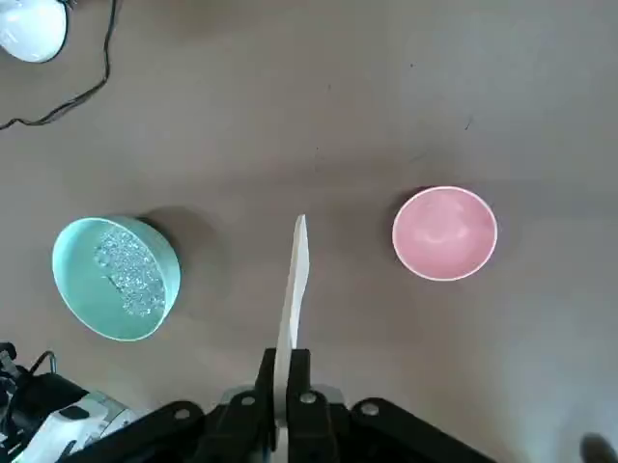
Q1. If you stretched a string from the spot at pixel (340, 414) straight to the spot at pixel (177, 113), how long would it be?
A1. The straight-line distance between the spot at pixel (340, 414) and the spot at pixel (177, 113) is 53.7 centimetres.

Q2. If I'm looking through this camera, how far away is the spot at pixel (75, 323)?
A2. From the lens, the spot at pixel (75, 323) is about 73.1 centimetres away.

Q3. How far back from the lens is the spot at pixel (340, 414)?
A3. The spot at pixel (340, 414) sits 10.8 centimetres from the camera.

Q4. how far away is the spot at pixel (326, 129) from the spot at pixel (264, 270)
A4. Between the spot at pixel (264, 270) and the spot at pixel (326, 129), the distance is 23.7 centimetres.

Q5. what is distance of the spot at pixel (177, 113) to the camera
A5. By my estimate, the spot at pixel (177, 113) is 54.8 centimetres from the camera.

